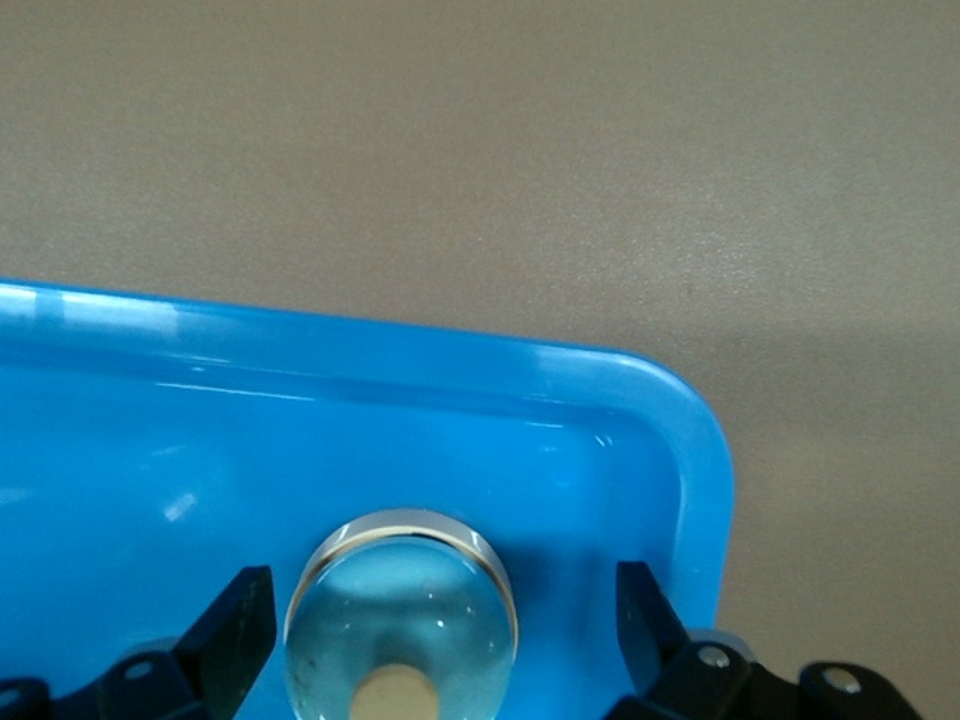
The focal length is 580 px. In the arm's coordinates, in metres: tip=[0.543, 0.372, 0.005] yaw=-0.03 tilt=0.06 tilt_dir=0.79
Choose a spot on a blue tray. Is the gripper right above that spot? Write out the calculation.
Blue tray: pixel (660, 435)
Going straight down, the gripper lands at: (445, 573)
Gap right in the picture ≈ 0.053 m
Gap up in the picture ≈ 0.043 m
Picture right, in the arm's axes = (cos(yaw), sin(yaw)) = (cos(-0.03), sin(-0.03)) = (1.000, -0.030)
Picture up, in the arm's axes = (-sin(yaw), cos(yaw)) = (0.030, 1.000)
Move = gap right * picture right + gap up * picture up = 0.053 * (1.000, -0.030) + 0.043 * (0.030, 1.000) = (0.054, 0.041) m
New position = tip + move = (0.543, 0.372) + (0.054, 0.041) = (0.597, 0.413) m
Distance to move = sqrt(0.054^2 + 0.041^2) = 0.068 m
Lined up (within 0.02 m)? 0.068 >= 0.02, so no
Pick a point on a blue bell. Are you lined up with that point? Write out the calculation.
Blue bell: pixel (402, 615)
Going straight down, the gripper lands at: (445, 573)
Gap right in the picture ≈ -0.010 m
Gap up in the picture ≈ 0.003 m
Picture right, in the arm's axes = (cos(yaw), sin(yaw)) = (cos(-0.03), sin(-0.03)) = (1.000, -0.030)
Picture up, in the arm's axes = (-sin(yaw), cos(yaw)) = (0.030, 1.000)
Move = gap right * picture right + gap up * picture up = -0.010 * (1.000, -0.030) + 0.003 * (0.030, 1.000) = (-0.010, 0.003) m
New position = tip + move = (0.543, 0.372) + (-0.010, 0.003) = (0.533, 0.375) m
Distance to move = sqrt((-0.010)^2 + 0.003^2) = 0.010 m
Lined up (within 0.02 m)? 0.010 < 0.02, so yes
